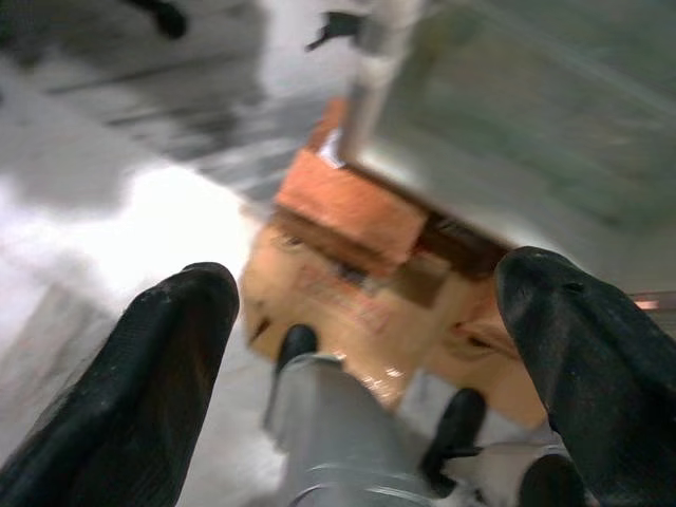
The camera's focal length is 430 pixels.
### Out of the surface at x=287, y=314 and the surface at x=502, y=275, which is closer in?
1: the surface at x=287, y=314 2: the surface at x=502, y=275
2

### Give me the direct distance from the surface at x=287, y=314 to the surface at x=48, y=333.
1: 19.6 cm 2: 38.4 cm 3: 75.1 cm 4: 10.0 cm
2

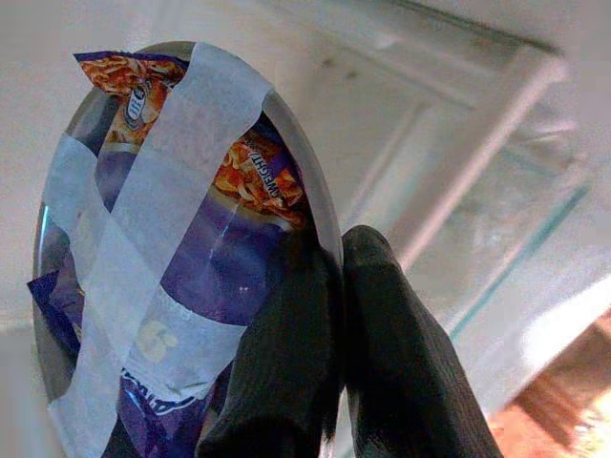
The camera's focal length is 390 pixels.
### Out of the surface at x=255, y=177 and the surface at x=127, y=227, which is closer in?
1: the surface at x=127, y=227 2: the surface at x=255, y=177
2

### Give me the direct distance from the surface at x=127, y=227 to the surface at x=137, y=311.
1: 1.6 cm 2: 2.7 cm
2

